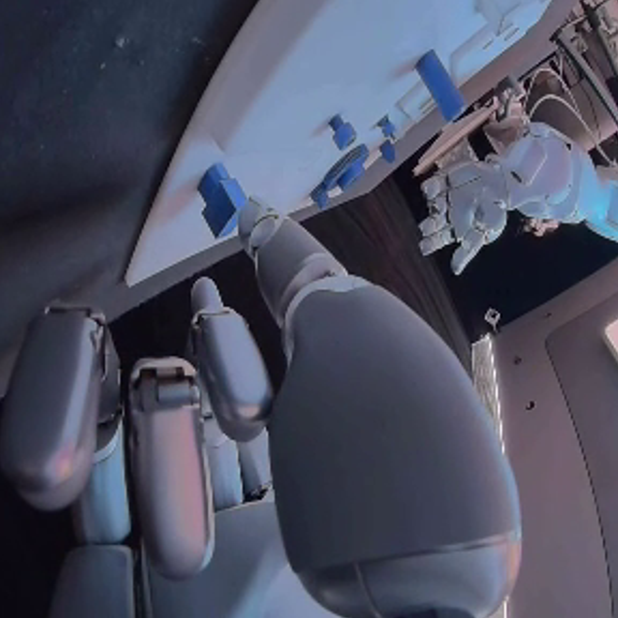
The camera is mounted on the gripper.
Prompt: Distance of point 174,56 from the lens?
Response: Depth: 73 mm.

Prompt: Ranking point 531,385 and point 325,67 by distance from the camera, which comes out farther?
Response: That would be point 531,385.

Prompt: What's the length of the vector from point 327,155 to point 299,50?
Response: Close to 171 mm.

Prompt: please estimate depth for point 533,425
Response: Roughly 1518 mm from the viewpoint.

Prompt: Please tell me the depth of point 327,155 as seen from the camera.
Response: That's 246 mm.

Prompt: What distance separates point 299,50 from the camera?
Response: It's roughly 81 mm from the lens.

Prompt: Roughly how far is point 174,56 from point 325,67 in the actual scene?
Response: Straight line: 56 mm.

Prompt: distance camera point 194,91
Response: I'd estimate 92 mm.

